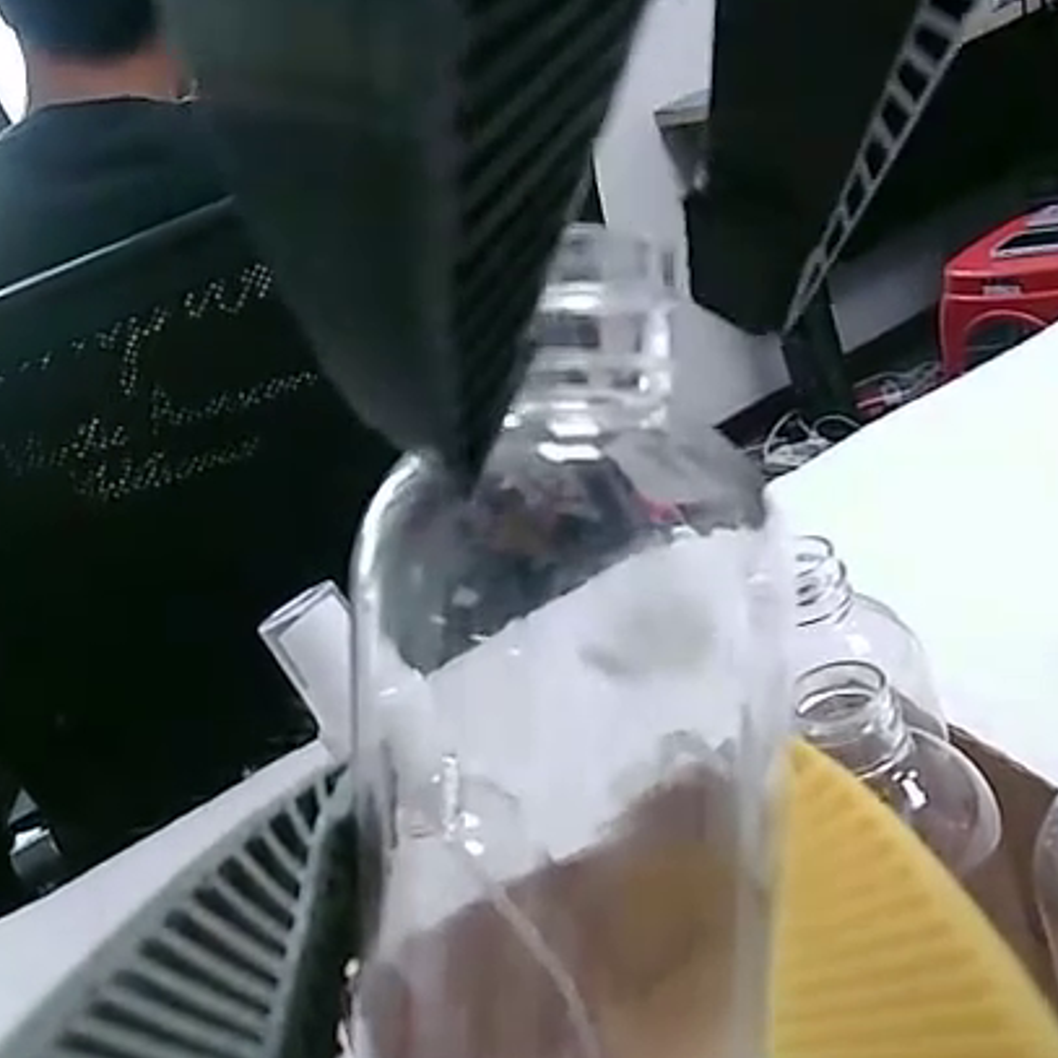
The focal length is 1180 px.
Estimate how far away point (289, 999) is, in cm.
8.9
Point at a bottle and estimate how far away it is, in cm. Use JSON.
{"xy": [570, 617], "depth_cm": 9.8}
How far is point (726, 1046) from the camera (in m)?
0.104
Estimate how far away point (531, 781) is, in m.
0.101
